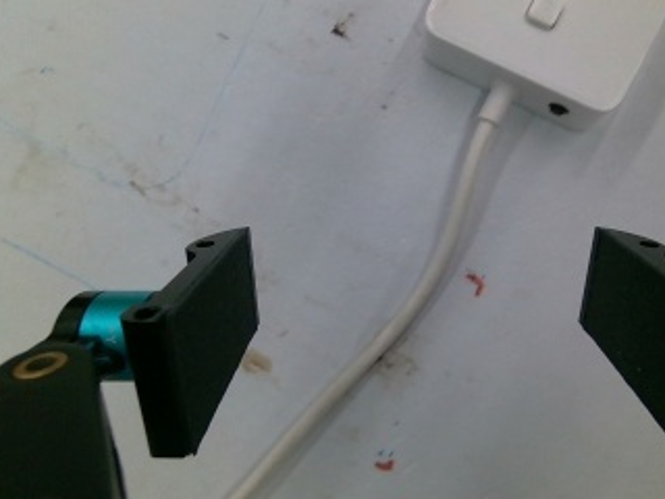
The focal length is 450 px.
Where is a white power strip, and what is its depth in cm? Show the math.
Location: (566, 46)
Endpoints: (433, 64), (641, 64)
Span in pixels = 641 − 433 = 208 px
Real span ≈ 8.5 cm
Distance = focal length × real span ÷ span in pixels = 450 × 8.5 ÷ 208 = 18.4 cm
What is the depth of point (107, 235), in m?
0.229
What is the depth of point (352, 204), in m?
0.216
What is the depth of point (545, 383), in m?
0.209
